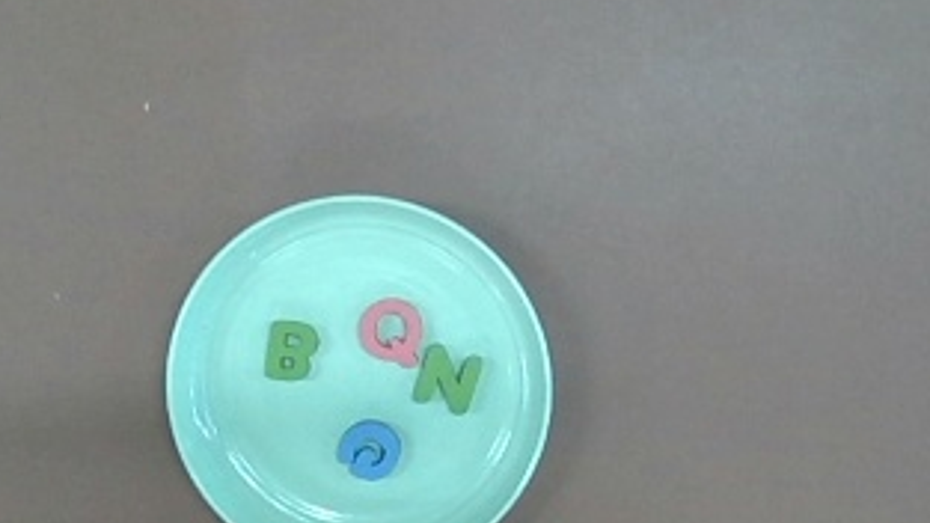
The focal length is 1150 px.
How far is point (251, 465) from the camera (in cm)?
61.7
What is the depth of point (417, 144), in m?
0.592
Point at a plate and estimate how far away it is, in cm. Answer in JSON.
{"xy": [361, 375], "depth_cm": 61.1}
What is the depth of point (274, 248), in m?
0.593
